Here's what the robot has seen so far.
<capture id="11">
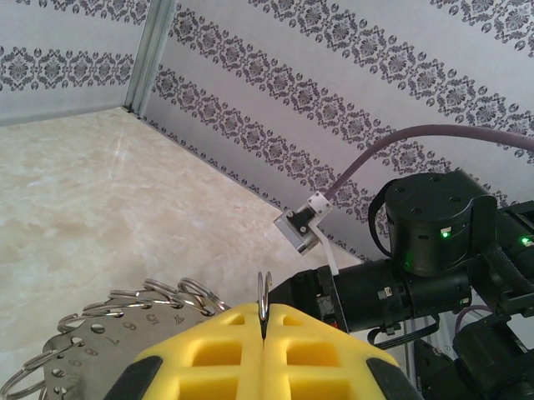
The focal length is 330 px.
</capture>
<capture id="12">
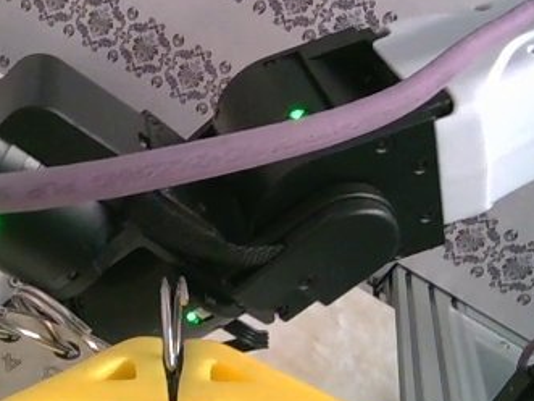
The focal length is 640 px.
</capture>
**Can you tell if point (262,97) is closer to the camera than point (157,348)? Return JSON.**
{"value": false}

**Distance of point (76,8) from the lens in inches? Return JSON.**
{"value_in": 26.9}

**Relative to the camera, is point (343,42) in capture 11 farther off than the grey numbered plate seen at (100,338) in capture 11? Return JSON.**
{"value": true}

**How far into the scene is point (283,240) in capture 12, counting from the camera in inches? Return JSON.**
{"value_in": 7.8}

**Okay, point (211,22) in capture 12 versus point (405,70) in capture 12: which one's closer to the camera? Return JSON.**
{"value": "point (405,70) in capture 12"}

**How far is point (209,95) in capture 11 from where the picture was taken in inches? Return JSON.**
{"value_in": 29.0}

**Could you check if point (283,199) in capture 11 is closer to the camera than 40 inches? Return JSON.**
{"value": true}

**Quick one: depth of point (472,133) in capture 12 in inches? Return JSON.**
{"value_in": 8.0}

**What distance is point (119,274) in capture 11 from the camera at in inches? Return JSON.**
{"value_in": 15.1}

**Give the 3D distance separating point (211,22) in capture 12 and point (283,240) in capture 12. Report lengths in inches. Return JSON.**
{"value_in": 20.4}

